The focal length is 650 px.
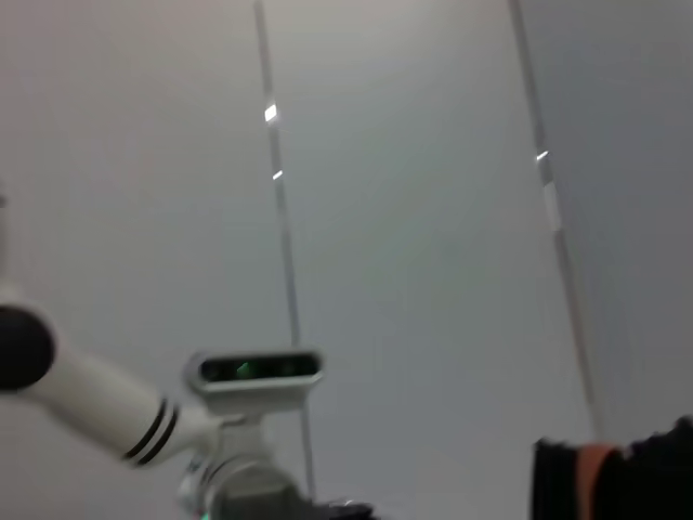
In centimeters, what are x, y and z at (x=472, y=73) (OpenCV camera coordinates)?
(18.4, -29.1, 101.9)

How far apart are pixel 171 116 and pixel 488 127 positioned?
46.7cm

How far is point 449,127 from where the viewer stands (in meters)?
0.992

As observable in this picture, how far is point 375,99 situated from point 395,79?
47 mm

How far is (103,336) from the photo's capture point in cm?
82.0

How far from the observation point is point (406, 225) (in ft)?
3.103

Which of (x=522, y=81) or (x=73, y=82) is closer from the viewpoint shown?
(x=73, y=82)

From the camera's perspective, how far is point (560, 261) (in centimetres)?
98.6

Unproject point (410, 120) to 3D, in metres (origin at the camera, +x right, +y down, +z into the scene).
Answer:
(0.085, -0.210, 0.980)

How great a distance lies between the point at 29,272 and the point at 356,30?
56.7 centimetres

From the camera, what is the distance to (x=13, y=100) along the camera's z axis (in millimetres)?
847

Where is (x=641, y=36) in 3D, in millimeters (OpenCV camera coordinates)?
(346, -271, 796)

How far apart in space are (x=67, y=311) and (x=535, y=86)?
2.451 ft

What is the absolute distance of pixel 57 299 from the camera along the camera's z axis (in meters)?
0.816

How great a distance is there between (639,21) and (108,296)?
28.86 inches

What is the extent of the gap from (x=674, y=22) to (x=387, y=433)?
607 millimetres

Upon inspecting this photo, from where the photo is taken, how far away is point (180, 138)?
0.892m

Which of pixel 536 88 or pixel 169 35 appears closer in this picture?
pixel 169 35

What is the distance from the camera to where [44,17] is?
0.878m

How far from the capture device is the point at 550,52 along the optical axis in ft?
3.211

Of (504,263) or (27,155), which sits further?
(504,263)
